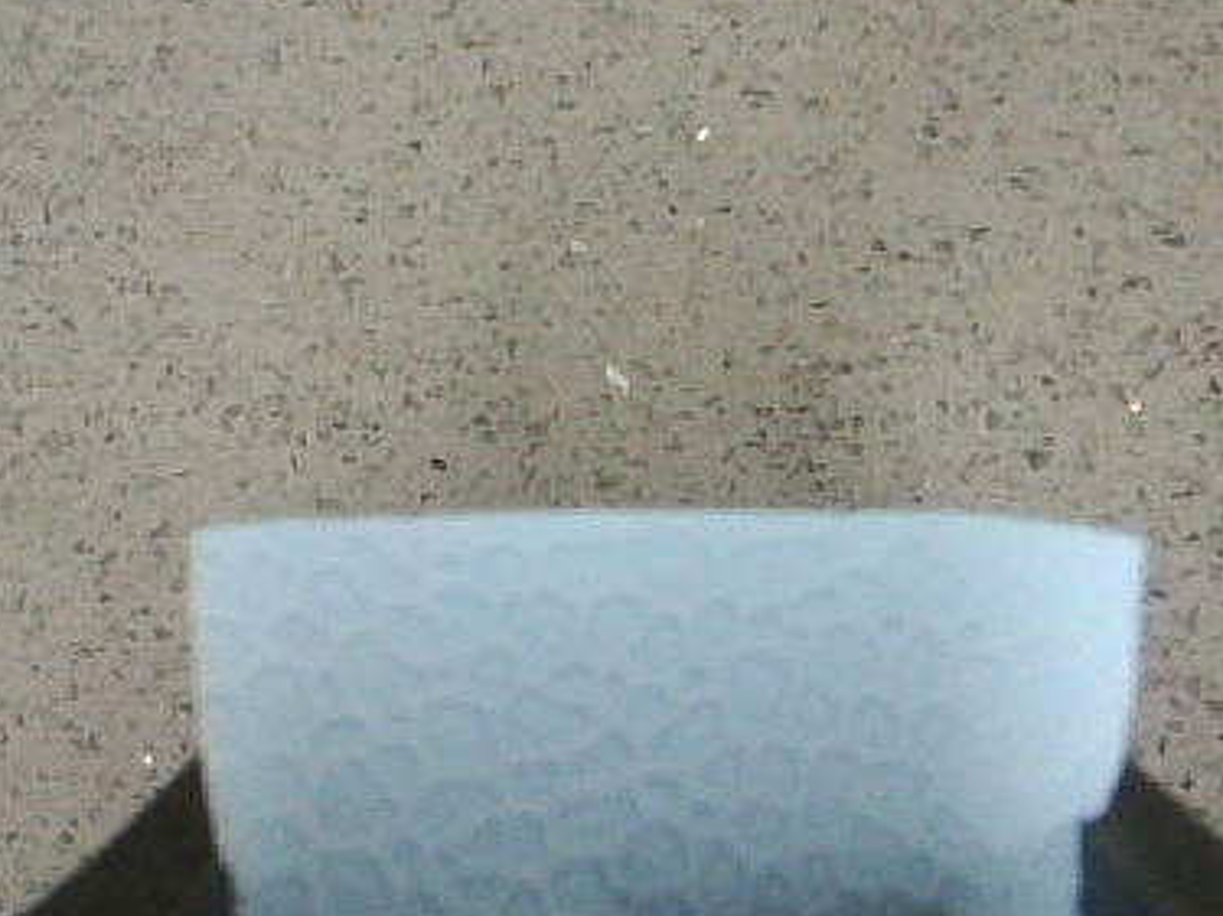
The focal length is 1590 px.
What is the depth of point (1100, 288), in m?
0.236
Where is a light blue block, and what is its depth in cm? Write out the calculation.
Position in the image: (647, 839)
Edges: (239, 914), (1074, 914)
Size in the image = 1074 - 239 = 835 px
True size ≈ 5.0 cm
Distance from the camera = focal length · true size / size in the image = 1590 · 5.0 / 835 = 9.5 cm
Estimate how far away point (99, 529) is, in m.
0.271
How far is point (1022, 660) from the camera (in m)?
0.097
